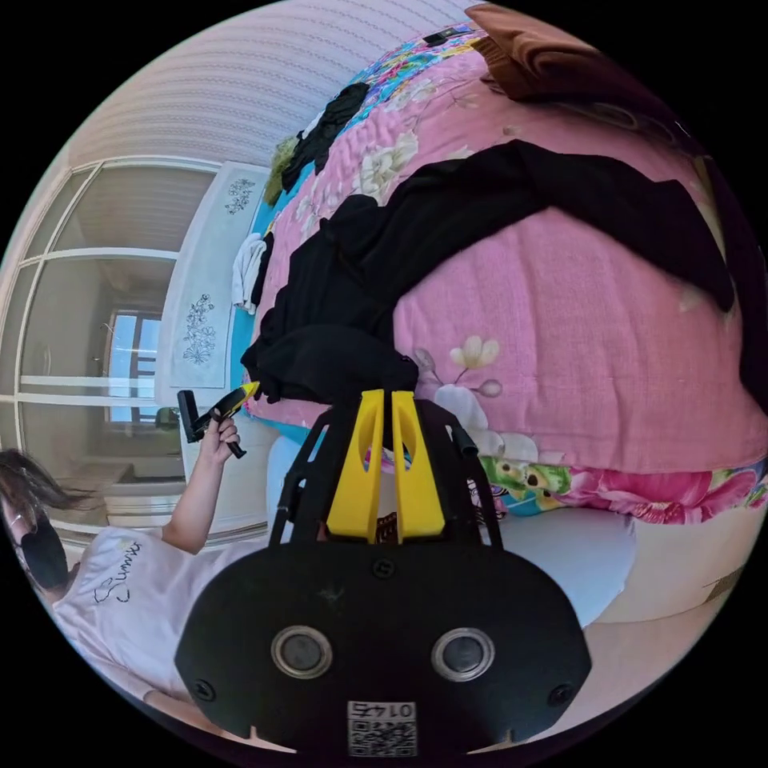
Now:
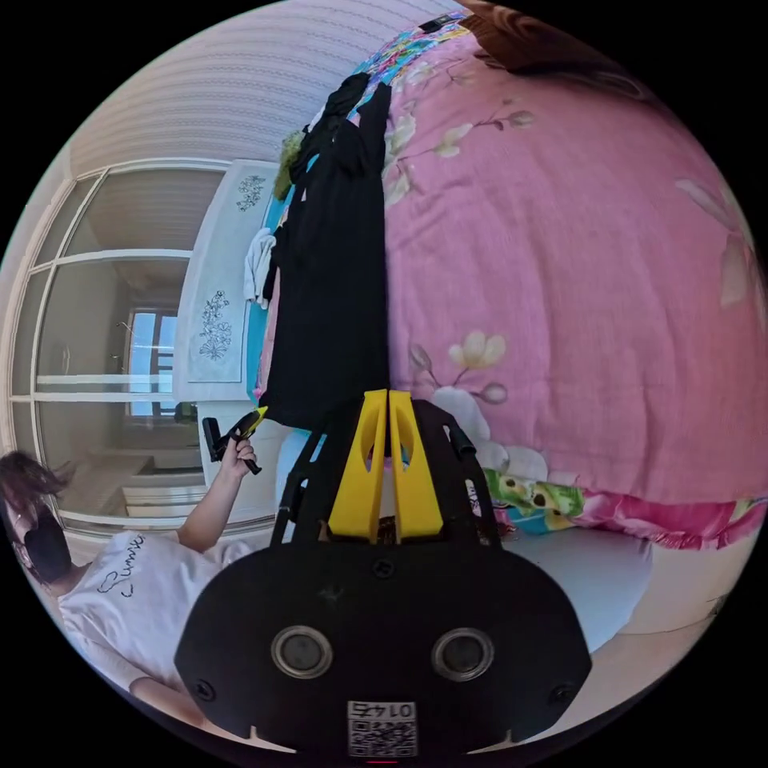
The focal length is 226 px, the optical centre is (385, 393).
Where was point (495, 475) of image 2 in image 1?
[492, 461]
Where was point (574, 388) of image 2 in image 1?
[557, 381]
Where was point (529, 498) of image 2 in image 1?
[523, 479]
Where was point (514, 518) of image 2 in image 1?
[509, 504]
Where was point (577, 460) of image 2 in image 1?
[562, 441]
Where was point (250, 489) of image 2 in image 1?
[234, 497]
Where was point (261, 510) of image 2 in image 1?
[248, 519]
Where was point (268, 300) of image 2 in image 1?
[256, 305]
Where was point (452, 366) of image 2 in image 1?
[453, 367]
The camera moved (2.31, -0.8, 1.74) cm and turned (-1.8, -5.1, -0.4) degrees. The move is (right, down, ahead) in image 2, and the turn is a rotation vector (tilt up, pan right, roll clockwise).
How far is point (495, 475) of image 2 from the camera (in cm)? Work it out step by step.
Match in image 1: (492, 461)
Lens distortion: too large to triangulate
Estimated depth ≈ 14.7 cm
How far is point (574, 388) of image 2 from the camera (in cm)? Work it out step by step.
Match in image 1: (557, 381)
Lens distortion: too large to triangulate
Estimated depth ≈ 9.4 cm
